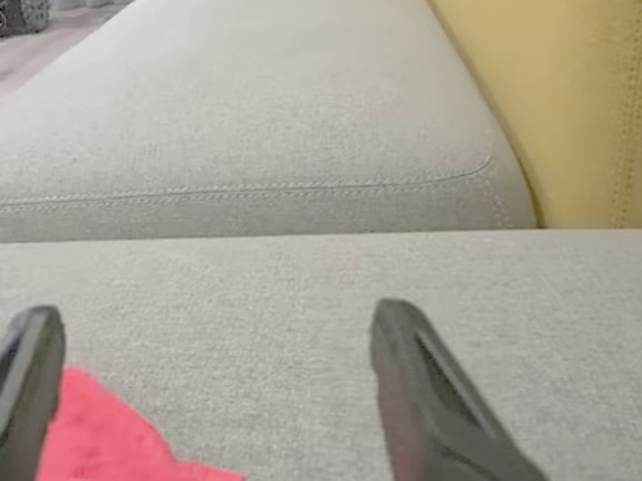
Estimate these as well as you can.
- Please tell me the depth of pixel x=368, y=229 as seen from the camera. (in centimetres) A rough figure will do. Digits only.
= 60
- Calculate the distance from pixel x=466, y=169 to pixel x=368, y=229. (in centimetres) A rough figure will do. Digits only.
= 9
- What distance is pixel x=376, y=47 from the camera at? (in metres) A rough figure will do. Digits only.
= 0.88
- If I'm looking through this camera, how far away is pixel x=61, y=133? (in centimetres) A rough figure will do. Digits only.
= 68
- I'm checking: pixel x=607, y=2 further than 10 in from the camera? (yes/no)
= Yes.
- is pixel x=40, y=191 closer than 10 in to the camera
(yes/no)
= No.
